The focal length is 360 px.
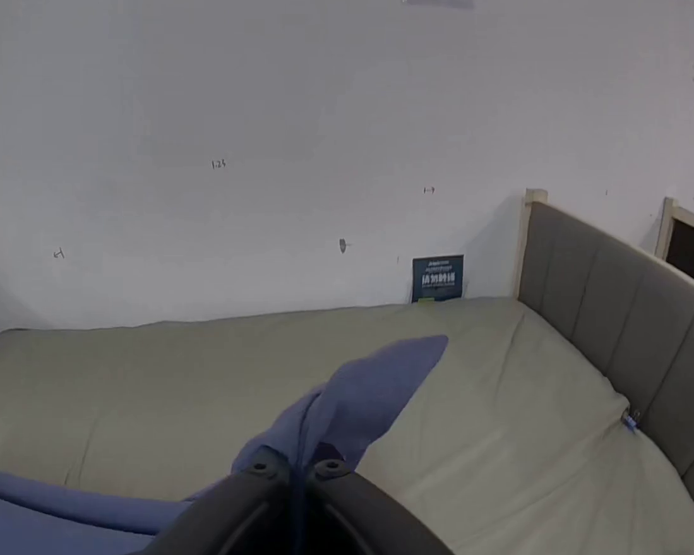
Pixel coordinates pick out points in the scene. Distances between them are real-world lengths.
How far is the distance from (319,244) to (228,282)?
31.7 centimetres

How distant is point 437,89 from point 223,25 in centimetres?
63.2

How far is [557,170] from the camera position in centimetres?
107.1

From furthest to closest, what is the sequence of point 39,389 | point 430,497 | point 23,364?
point 23,364
point 39,389
point 430,497

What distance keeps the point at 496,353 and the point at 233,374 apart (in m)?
0.64

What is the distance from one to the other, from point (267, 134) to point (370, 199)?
0.35 m

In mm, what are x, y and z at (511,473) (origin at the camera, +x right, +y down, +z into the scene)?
(291, 327, 515)

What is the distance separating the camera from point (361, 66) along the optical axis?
0.90 meters

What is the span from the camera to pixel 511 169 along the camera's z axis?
1.06 m

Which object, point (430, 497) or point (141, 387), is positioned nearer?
point (430, 497)

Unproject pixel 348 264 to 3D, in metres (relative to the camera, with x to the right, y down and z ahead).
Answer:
(0.007, -0.040, 1.122)

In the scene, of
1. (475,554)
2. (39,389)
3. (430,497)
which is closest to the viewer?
(475,554)

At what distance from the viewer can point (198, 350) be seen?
908 millimetres

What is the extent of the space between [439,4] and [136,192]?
1.07 metres

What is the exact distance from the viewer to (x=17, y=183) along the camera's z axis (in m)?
0.86

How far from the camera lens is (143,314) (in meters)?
1.10

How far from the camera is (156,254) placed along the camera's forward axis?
1.03 metres

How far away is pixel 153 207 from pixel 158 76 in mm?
400

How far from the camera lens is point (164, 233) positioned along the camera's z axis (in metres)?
1.01

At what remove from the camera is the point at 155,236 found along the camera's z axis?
39.73 inches

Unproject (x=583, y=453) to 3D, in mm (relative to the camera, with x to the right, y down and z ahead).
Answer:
(440, 306, 515)

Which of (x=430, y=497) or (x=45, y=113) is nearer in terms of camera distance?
(x=430, y=497)

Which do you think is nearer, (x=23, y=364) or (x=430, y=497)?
(x=430, y=497)
